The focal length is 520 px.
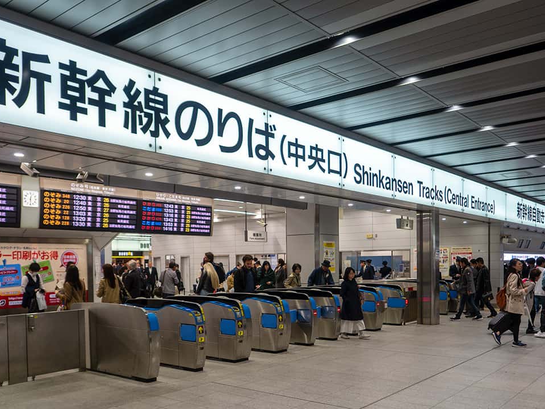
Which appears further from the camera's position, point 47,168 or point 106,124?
point 47,168

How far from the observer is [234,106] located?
6.05m

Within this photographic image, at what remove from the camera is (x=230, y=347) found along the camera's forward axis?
7782 millimetres

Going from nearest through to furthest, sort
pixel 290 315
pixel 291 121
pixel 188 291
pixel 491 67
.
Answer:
1. pixel 491 67
2. pixel 291 121
3. pixel 290 315
4. pixel 188 291

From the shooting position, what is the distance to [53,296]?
427 inches

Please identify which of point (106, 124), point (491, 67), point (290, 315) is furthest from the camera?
point (290, 315)

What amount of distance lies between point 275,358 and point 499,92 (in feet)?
16.3

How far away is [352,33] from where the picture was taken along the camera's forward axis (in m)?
4.65

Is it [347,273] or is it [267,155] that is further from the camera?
[347,273]

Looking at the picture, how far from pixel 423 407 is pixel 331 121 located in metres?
4.21

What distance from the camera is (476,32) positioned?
4.65 m

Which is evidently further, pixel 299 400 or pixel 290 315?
pixel 290 315

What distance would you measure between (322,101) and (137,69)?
2.63 m

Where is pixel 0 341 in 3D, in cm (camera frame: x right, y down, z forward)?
(-343, 173, 653)

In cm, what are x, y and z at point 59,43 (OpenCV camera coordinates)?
(-178, -134, 433)

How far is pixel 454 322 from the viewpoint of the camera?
12.6 meters

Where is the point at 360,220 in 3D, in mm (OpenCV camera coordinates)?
(3597, 658, 21208)

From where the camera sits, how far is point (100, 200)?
879cm

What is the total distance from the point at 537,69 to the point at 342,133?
309cm

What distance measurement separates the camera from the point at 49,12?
4.22 m

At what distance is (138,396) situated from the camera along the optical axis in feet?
19.2

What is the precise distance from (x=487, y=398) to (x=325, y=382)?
1.85 m

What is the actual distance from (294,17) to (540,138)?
6409 millimetres
